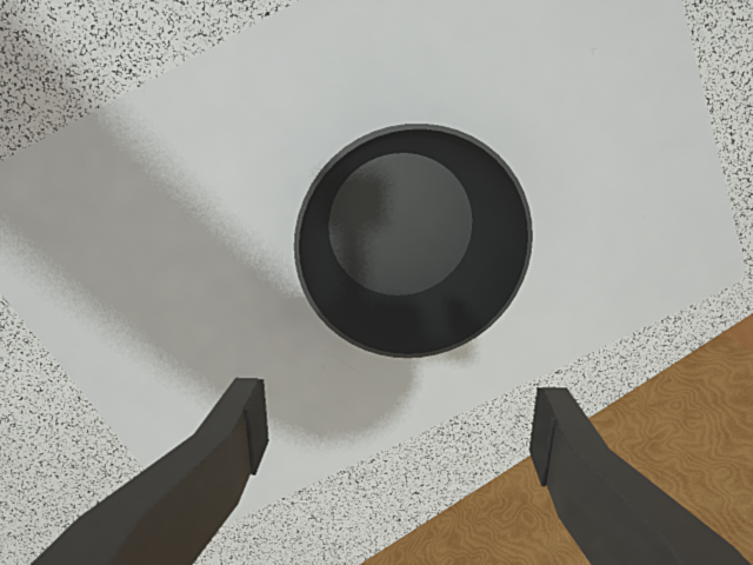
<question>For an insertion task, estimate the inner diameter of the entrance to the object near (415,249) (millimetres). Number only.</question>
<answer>115</answer>
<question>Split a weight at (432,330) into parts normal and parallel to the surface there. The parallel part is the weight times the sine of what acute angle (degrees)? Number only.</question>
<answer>79</answer>
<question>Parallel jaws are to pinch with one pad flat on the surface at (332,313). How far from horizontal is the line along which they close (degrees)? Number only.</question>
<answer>6</answer>
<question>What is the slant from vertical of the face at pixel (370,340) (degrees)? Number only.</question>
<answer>4</answer>
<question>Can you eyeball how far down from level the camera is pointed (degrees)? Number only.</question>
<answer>71</answer>
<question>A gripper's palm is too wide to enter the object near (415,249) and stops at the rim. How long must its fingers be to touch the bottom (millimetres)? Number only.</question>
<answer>51</answer>
